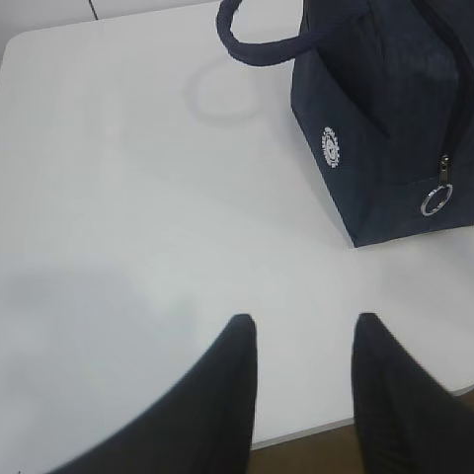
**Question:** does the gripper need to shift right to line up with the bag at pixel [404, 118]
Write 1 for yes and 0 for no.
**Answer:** 1

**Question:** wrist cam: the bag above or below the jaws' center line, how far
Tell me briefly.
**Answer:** Move 2.5 cm up.

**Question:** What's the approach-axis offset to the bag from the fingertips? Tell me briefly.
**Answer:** Still 21.5 cm.

